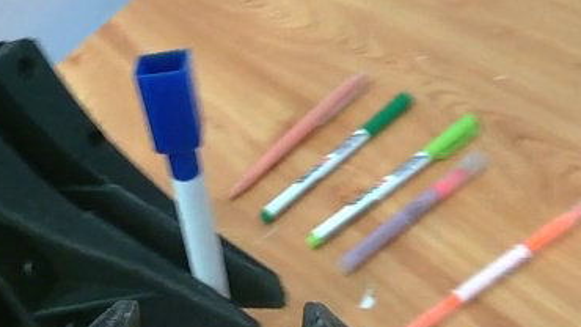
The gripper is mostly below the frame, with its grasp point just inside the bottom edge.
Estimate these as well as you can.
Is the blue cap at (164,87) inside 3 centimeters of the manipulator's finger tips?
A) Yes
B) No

B

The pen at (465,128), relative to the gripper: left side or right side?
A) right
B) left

A

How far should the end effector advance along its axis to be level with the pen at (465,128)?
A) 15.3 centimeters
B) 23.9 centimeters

B

